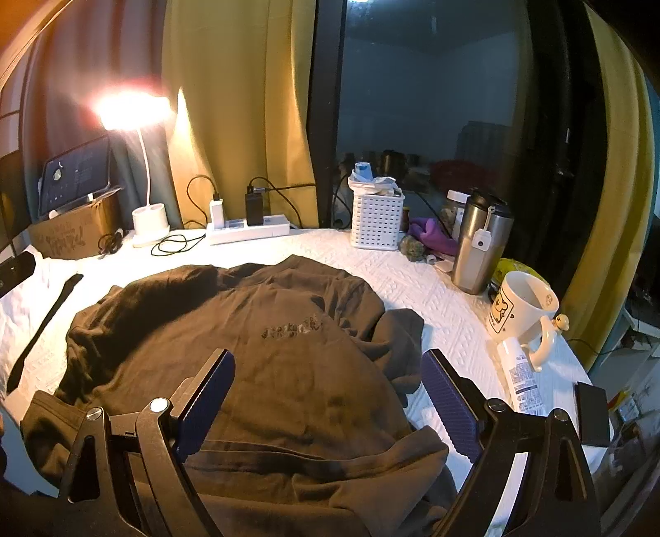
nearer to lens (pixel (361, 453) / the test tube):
Test tube not found.
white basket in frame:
Yes.
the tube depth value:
9 inches.
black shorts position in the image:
Not found.
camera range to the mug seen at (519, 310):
10 inches.
